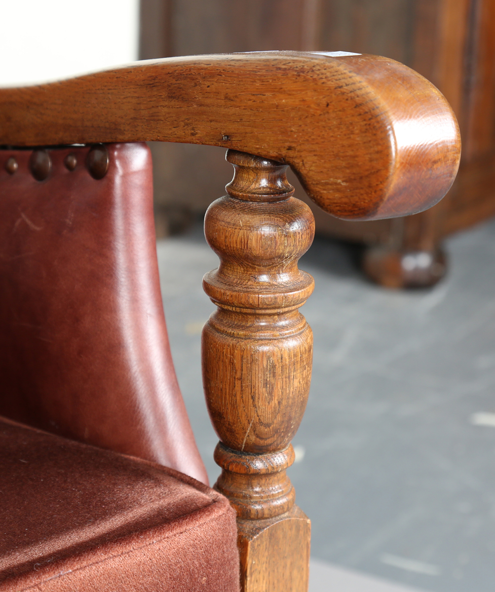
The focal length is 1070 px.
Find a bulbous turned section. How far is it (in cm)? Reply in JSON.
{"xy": [256, 309], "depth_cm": 63.4}
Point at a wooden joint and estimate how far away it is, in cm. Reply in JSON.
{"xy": [255, 482], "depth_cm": 67.9}
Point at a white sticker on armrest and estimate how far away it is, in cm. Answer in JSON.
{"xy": [335, 54], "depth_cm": 59.8}
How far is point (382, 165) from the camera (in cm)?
56.4
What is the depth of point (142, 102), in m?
0.654
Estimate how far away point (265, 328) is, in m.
0.640
